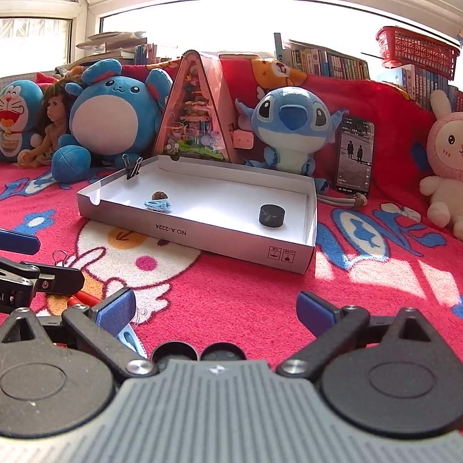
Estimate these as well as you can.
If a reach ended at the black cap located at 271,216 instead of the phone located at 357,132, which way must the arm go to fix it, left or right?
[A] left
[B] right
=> B
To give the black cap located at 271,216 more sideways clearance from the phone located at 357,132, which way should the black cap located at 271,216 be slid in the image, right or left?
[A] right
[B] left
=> B
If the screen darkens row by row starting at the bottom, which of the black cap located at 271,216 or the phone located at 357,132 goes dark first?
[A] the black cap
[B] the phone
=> A
